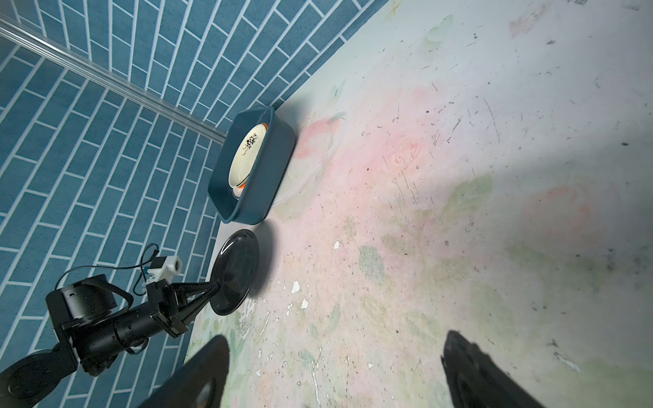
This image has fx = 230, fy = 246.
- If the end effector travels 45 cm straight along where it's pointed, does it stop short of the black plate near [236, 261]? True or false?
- False
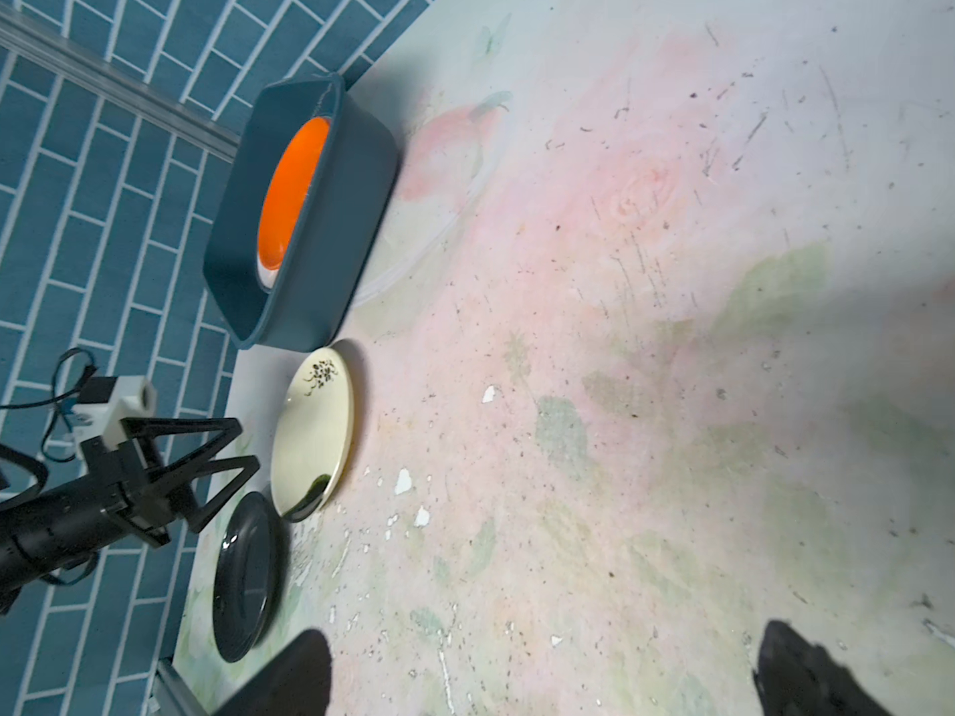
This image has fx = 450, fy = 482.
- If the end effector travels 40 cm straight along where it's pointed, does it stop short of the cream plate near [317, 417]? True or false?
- False
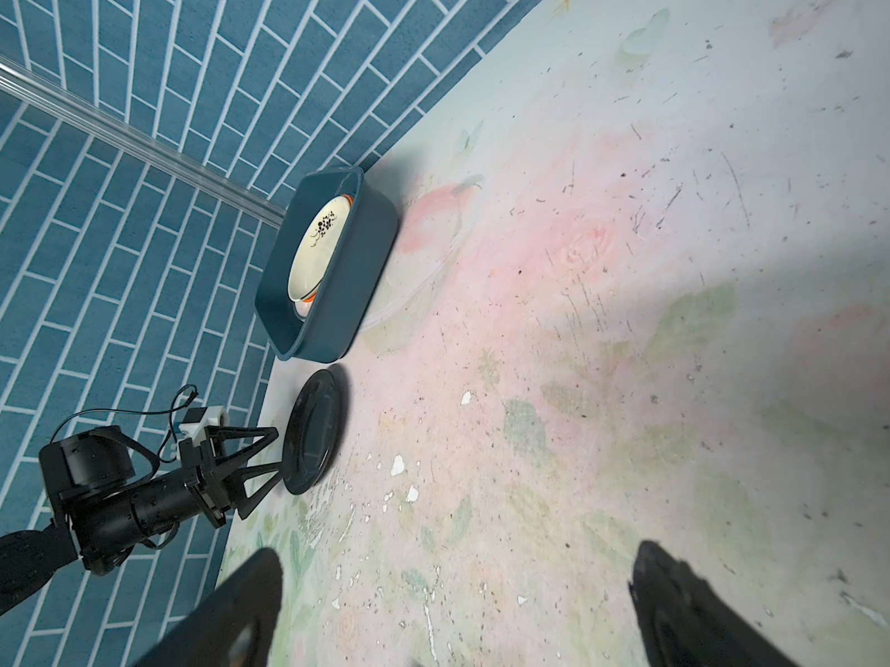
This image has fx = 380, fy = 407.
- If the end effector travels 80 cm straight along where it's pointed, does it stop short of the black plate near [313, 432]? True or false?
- False
